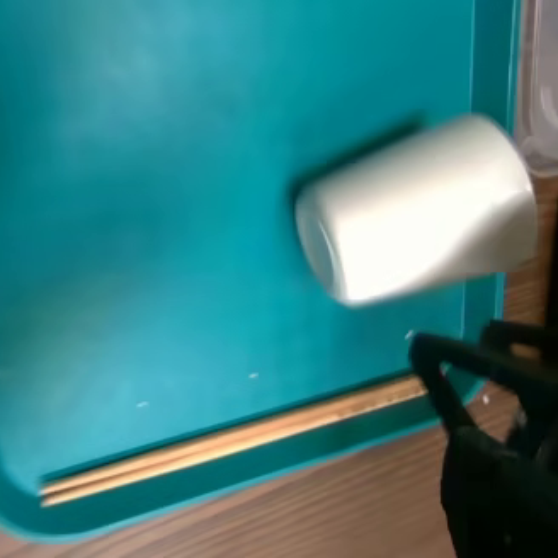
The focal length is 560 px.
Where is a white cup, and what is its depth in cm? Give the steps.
Pixel: (415, 220)
Opposite edges: (390, 145), (442, 281)
Apparent size = sqrt((442 - 390)**2 + (281 - 145)**2) = 146 px
True size ~ 6.9 cm
Distance from the camera = focal length * true size / apparent size = 560 * 6.9 / 146 = 26.5 cm
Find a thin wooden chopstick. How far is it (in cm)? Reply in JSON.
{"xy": [273, 429], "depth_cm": 31.8}
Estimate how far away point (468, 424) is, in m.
0.217
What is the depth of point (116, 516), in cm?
29.2
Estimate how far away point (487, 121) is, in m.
0.256
